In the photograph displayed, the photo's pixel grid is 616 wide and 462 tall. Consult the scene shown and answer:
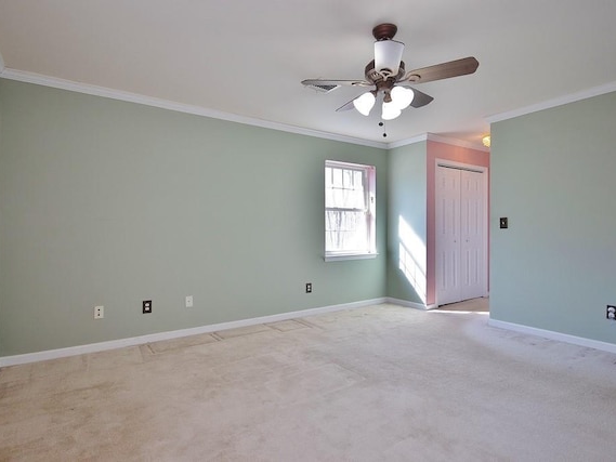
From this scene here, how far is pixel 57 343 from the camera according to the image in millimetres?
3063

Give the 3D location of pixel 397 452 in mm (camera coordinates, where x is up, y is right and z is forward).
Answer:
(-1086, 440, 1775)

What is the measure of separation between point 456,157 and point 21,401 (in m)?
5.39

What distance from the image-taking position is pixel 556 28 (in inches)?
89.9

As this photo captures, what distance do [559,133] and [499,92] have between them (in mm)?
814

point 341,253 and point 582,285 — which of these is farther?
point 341,253

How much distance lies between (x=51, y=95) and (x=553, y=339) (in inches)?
202

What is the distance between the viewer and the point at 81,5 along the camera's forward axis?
2080 mm

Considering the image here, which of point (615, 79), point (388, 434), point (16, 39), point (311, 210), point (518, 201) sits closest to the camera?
point (388, 434)

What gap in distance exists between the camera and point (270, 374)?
2.73 m

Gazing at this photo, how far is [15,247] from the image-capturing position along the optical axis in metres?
2.92

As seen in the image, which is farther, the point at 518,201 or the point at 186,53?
the point at 518,201

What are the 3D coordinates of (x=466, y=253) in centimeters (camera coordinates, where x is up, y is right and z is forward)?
(-34, 237, 544)

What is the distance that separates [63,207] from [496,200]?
435cm

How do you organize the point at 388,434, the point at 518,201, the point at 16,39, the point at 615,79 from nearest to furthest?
the point at 388,434 → the point at 16,39 → the point at 615,79 → the point at 518,201

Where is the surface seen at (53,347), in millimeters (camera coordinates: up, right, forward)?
(-982, -2139, 3044)

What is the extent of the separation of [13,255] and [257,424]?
242 centimetres

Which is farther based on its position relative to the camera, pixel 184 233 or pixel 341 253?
pixel 341 253

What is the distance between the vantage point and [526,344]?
11.3ft

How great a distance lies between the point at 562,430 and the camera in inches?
77.9

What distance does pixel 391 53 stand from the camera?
2.16 metres

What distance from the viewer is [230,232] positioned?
3987 millimetres

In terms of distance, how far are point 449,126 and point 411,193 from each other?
1027 mm
